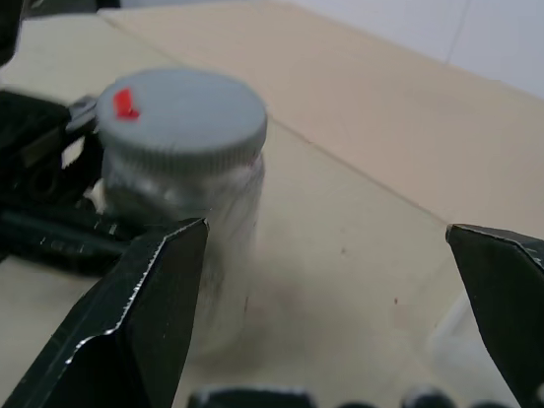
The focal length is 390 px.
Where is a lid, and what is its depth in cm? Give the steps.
Location: (171, 120)
Opposite edges: (99, 120), (266, 120)
Span in the image = 266 - 99 = 167 px
Real span: about 5.4 cm
Distance = focal length * real span / span in the image = 390 * 5.4 / 167 = 12.6 cm
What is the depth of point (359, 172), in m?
0.376
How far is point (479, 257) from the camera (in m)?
0.089
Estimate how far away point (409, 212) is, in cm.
34.0
